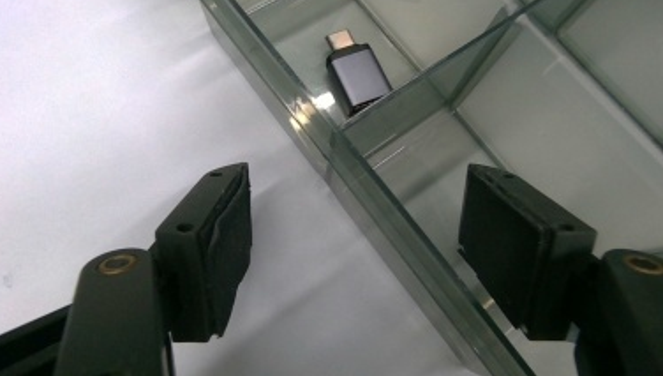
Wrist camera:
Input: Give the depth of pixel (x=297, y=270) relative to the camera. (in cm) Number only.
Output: 10.4
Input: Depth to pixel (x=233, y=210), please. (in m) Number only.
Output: 0.074
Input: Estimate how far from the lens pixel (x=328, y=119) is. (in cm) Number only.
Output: 6.9
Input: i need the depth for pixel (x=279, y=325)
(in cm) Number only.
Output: 10.0
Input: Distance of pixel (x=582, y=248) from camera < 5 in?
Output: Yep
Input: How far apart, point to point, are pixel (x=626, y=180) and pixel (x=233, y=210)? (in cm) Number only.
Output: 8.4
